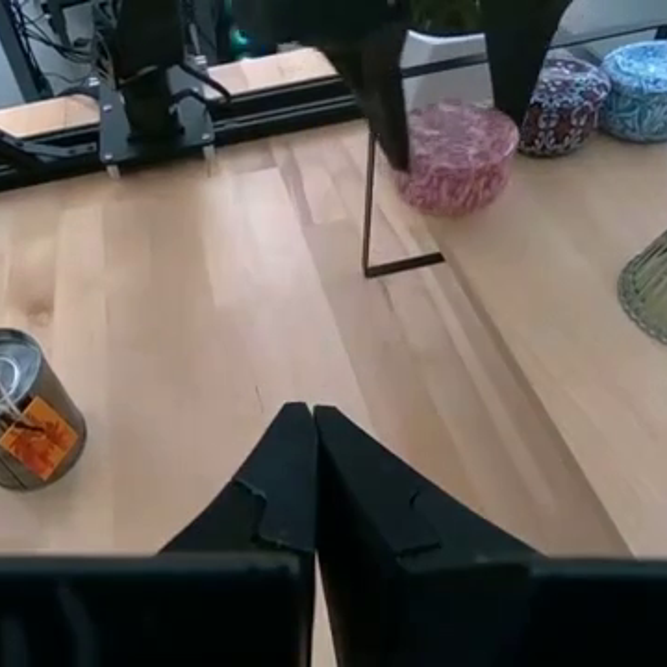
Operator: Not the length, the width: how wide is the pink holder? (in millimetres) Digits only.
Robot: 48
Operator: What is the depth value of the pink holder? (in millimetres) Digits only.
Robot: 295
